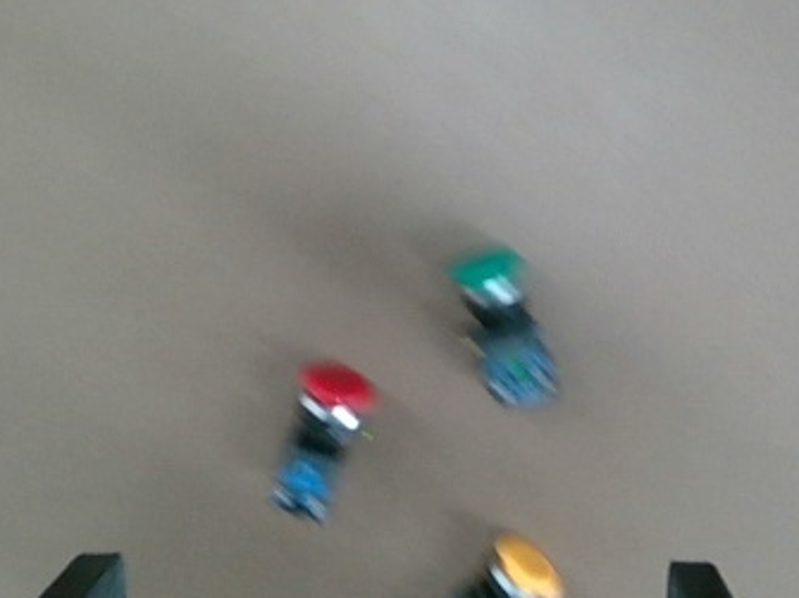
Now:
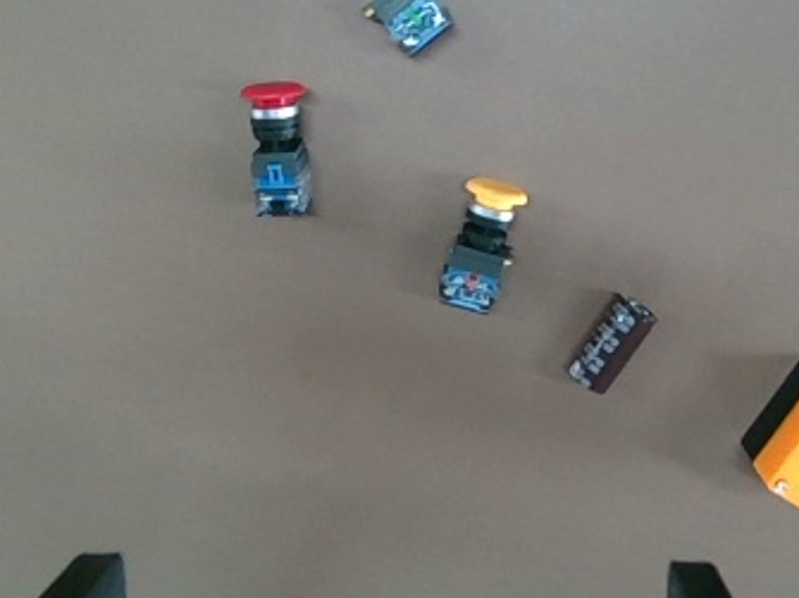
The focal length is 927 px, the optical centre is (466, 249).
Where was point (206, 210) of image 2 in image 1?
[216, 464]
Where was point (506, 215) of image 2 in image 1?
out of view
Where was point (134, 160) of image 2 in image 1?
[161, 387]
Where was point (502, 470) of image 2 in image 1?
out of view
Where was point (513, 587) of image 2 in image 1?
out of view
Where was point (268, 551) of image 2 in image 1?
out of view
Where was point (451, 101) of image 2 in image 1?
[518, 453]
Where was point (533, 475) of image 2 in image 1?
out of view
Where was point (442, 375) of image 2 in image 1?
out of view
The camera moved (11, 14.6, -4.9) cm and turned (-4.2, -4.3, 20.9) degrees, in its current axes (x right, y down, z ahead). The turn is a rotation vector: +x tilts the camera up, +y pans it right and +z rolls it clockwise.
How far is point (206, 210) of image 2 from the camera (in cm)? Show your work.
Same point in image 1: (216, 464)
Lens distortion: small
With the camera's turn undone = (216, 464) rotated by (4.2, 4.3, -20.9) degrees = (369, 452)
Shift in y = 452 - 210 = 242 px
Pixels from centre = 452 - 249 = 203 px
Depth = (focal length × move down - pixels from centre × move ahead) / shift = (927 × 14.6 - 203 × (-4.9)) / 242 = (13534.2 - (-994.7)) / 242 = 14528.9 / 242 = 60.0 cm
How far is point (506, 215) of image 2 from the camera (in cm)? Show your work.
Same point in image 1: out of view, so can't triangulate
Depth by eye ≈ 56.7 cm
